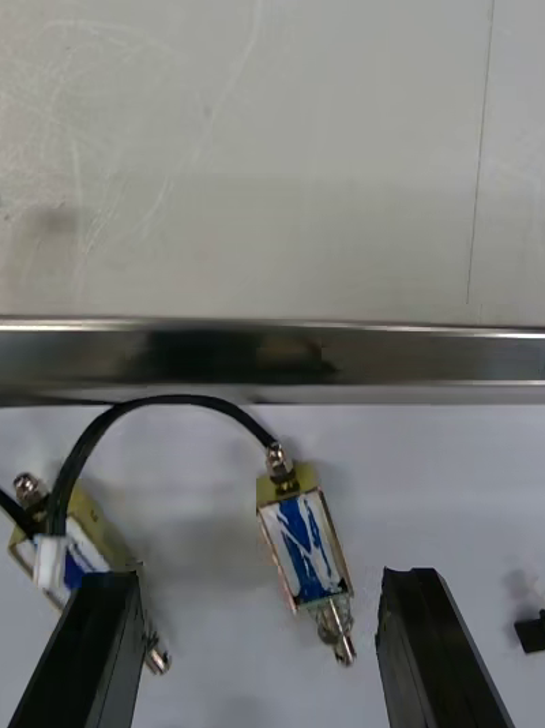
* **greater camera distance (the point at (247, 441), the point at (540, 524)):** the point at (540, 524)
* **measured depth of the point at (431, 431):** 140 mm
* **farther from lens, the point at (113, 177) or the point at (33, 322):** the point at (113, 177)
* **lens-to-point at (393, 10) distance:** 117 mm
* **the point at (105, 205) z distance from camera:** 116 mm
